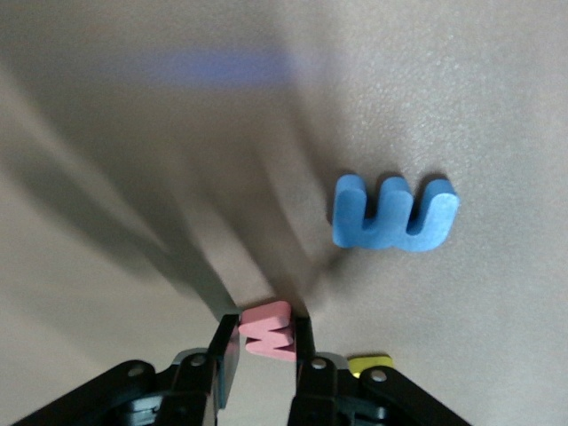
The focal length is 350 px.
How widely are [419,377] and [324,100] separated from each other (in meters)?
0.151

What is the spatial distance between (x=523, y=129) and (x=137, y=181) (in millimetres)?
118

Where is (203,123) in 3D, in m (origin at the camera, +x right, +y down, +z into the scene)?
(-0.024, -0.027, 0.101)

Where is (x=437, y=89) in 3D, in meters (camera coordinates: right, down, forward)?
(0.039, -0.033, 0.089)

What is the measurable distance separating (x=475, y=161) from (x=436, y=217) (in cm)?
2.0

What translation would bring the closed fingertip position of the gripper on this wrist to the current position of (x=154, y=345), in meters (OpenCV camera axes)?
(-0.059, 0.005, 0.015)

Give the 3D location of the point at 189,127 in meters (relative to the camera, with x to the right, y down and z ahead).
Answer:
(-0.029, -0.027, 0.102)

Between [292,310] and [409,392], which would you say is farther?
[292,310]

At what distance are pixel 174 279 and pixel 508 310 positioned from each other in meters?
0.138

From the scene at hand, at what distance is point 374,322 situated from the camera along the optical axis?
150mm

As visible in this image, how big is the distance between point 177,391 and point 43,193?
3.37 inches

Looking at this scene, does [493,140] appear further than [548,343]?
No

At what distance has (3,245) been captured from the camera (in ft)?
0.466

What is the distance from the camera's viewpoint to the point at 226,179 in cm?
11.2

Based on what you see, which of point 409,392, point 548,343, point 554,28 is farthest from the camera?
point 548,343

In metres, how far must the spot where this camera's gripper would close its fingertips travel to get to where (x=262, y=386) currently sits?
0.047

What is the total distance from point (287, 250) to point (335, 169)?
0.039m

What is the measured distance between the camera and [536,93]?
88mm

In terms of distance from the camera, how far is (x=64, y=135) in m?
0.108

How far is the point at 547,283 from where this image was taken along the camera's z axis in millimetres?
127

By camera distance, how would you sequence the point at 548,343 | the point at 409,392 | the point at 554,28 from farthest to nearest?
the point at 548,343 > the point at 409,392 > the point at 554,28

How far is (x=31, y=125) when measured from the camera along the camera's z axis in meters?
0.106

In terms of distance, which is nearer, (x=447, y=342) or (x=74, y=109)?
(x=74, y=109)

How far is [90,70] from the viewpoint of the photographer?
9.4 centimetres

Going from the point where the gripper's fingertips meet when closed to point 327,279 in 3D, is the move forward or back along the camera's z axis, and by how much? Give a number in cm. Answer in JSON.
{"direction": "back", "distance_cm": 2.8}

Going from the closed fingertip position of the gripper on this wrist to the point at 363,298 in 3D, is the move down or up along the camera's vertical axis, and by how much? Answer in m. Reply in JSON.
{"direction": "up", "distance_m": 0.029}

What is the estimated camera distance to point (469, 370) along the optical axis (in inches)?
6.57
